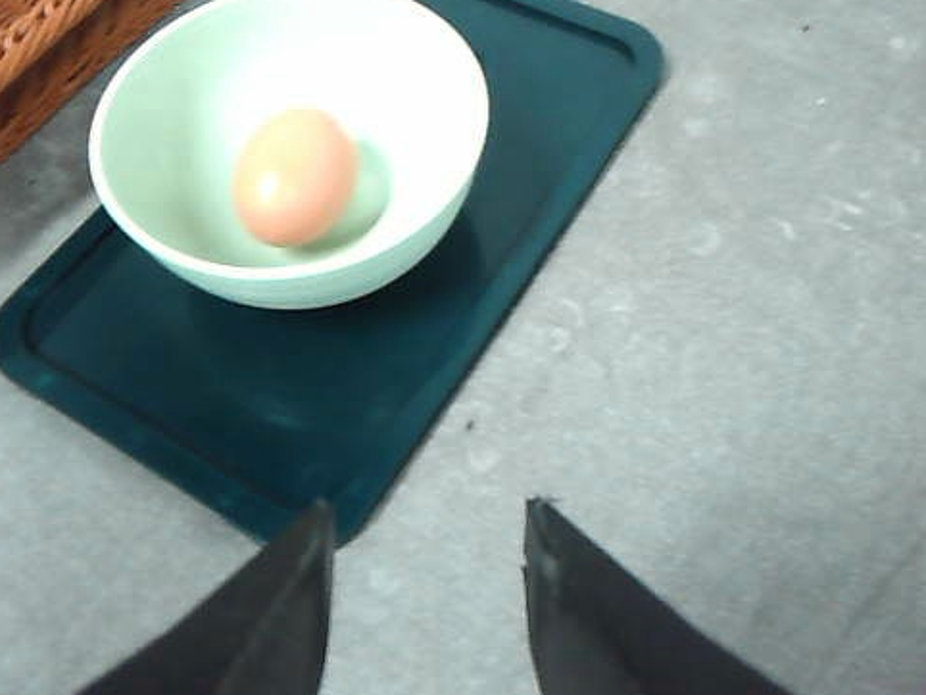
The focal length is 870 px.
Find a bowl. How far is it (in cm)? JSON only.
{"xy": [352, 50], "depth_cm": 33.4}
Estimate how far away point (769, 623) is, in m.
0.262
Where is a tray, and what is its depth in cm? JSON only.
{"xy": [269, 411], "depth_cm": 30.4}
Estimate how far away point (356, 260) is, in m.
0.265
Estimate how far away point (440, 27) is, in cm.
31.0
